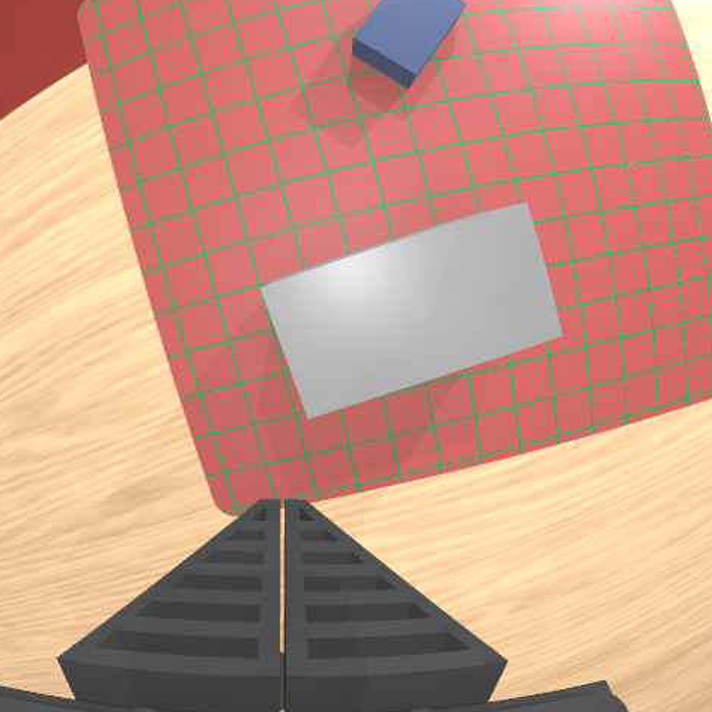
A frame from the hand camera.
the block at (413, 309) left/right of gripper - Right
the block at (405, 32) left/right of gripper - Right
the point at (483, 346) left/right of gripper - Right
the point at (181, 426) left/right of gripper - Left
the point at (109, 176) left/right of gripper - Left
